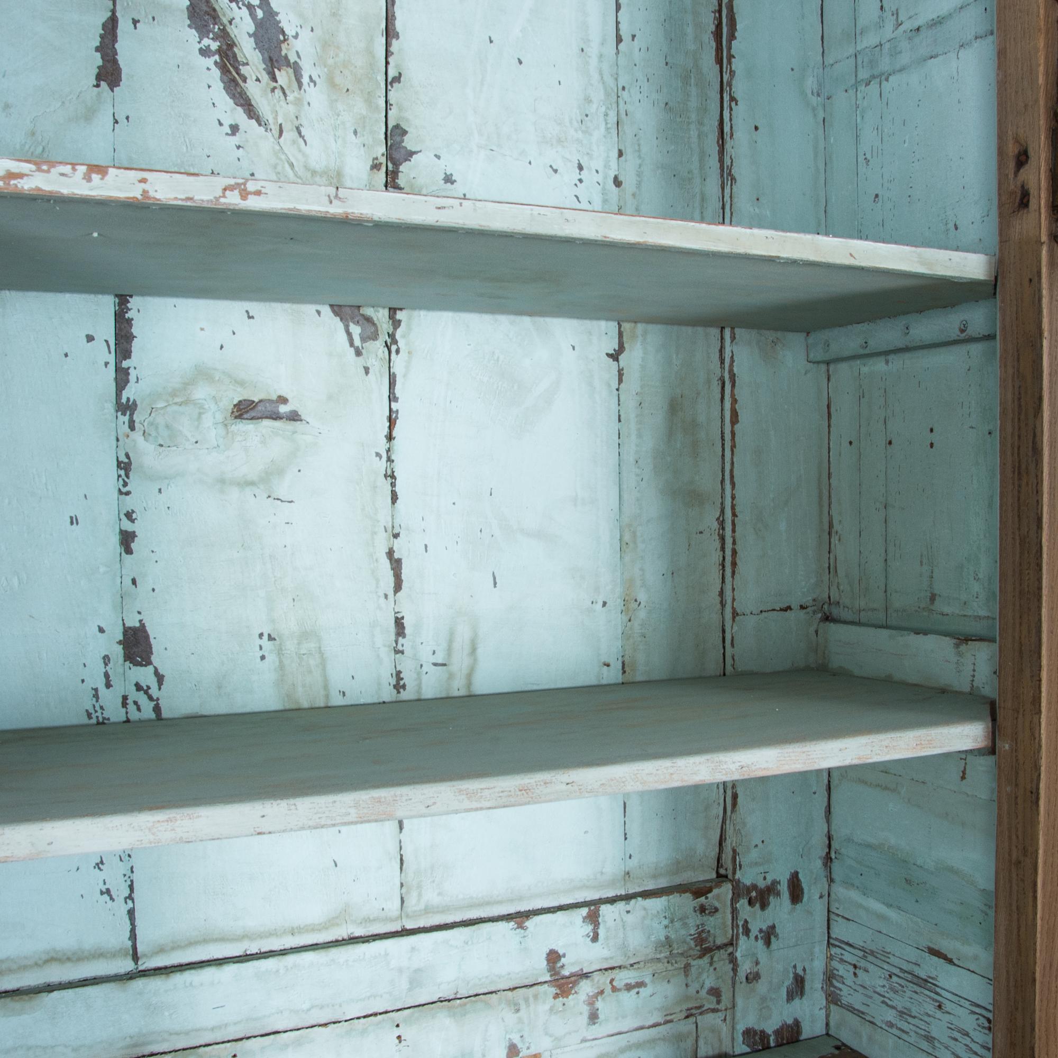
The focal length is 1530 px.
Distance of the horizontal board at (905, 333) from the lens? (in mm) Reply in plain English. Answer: The distance between the lens and the horizontal board at (905, 333) is 1139mm.
